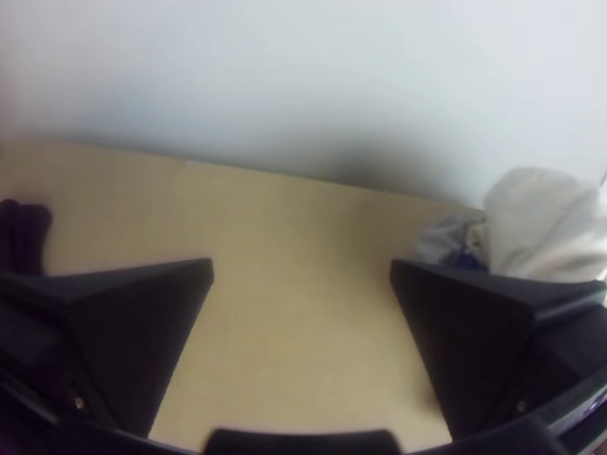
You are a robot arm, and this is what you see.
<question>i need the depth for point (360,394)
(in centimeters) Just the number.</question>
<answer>21.9</answer>
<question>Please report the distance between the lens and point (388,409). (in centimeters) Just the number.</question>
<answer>20.8</answer>
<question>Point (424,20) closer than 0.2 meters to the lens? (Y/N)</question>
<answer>N</answer>
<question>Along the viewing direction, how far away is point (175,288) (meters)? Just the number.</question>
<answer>0.082</answer>
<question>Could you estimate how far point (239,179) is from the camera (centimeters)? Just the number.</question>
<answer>41.3</answer>
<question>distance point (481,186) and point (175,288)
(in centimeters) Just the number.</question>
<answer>59.7</answer>
